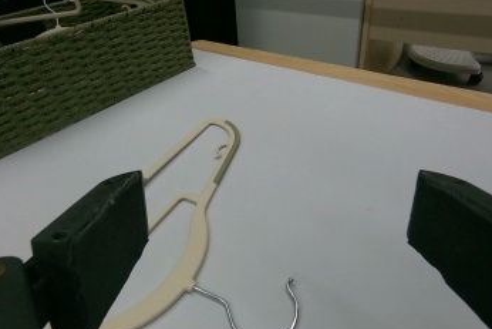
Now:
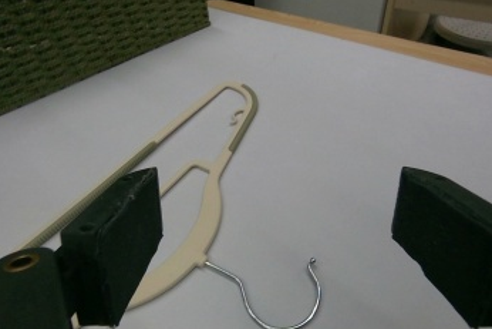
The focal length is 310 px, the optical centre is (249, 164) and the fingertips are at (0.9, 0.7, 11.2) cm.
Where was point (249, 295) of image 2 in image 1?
[235, 315]
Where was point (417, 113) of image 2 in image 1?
[384, 140]
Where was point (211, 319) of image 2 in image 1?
out of view
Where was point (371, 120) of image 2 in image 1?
[343, 149]
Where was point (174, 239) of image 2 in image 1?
[164, 268]
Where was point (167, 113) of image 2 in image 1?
[156, 150]
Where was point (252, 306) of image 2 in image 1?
[237, 326]
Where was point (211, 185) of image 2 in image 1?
[198, 216]
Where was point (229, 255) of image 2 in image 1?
[216, 279]
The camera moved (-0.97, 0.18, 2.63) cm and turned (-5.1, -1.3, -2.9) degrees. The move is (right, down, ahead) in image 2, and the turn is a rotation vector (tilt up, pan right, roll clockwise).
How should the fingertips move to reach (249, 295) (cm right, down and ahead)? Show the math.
Match in image 1: (235, 315)
Lens distortion: small
With the camera's turn undone = (235, 315) rotated by (5.1, 1.3, 2.9) degrees = (236, 281)
Shift in y = 281 - 295 = -14 px
Pixels from centre = 281 - 164 = 117 px
Depth = (focal length × move down - pixels from centre × move ahead) / shift = (310 × 0.18 - 117 × 2.63) / (-14) = (55.8 - 307.71) / (-14) = -251.91 / (-14) = 18.0 cm
Right of the camera = (x - centre x) × depth / focal length = (249 - 249) × 18.0 / 310 = 0.0 cm
Down from the camera = (y - centre y) × depth / focal length = (295 - 164) × 18.0 / 310 = 7.6 cm
From the fingertips = (right, down, depth) - fingertips = (0.0, 7.6, 18.0) - (0.9, 0.7, 11.2) = (-0.9, 6.9, 6.8) cm
If I closed now, would that point be between the fingertips? no
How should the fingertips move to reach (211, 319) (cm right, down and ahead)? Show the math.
Match in image 1: out of view, so can't triangulate
Estimated depth ≈ 18.1 cm
Right of the camera = (x - centre x) × depth / focal length = (211 - 249) × 18.1 / 310 = -2.2 cm
Down from the camera = (y - centre y) × depth / focal length = (319 - 164) × 18.1 / 310 = 9.1 cm
From the fingertips = (right, down, depth) - fingertips = (-2.2, 9.1, 18.1) - (0.9, 0.7, 11.2) = (-3.1, 8.4, 6.9) cm
If I closed now, would that point be between the fingertips? no
